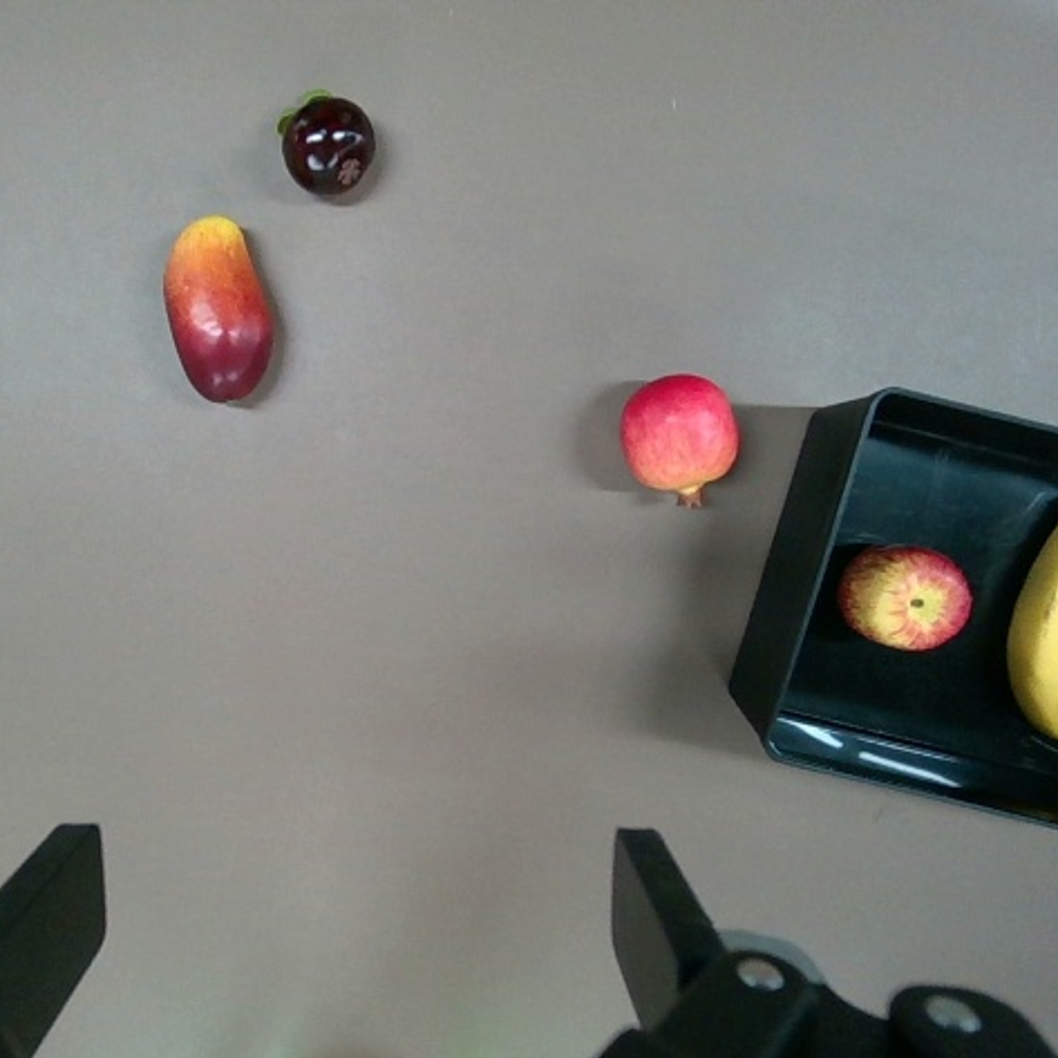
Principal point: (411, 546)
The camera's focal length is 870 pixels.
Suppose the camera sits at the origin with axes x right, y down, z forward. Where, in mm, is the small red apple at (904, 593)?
323, 31, 564

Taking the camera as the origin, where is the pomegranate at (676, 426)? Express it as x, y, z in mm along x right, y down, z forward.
168, -77, 551

